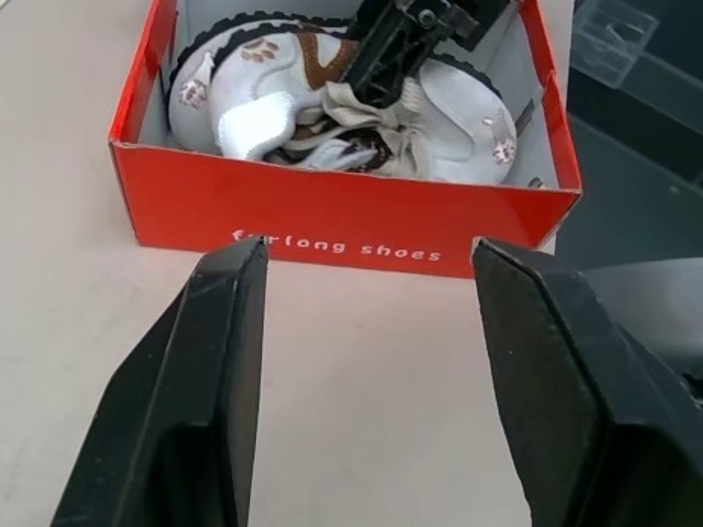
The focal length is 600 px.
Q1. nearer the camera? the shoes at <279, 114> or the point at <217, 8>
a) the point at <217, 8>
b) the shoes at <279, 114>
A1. b

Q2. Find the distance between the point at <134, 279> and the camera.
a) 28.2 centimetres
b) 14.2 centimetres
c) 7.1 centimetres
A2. a

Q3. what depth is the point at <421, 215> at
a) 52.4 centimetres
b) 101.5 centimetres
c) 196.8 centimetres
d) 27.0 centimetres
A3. d

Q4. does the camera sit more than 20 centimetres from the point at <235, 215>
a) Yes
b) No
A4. a

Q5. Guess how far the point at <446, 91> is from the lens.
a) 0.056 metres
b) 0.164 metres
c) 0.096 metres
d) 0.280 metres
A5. d

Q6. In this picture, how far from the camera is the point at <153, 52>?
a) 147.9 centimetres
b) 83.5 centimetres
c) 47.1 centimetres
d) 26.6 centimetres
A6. d

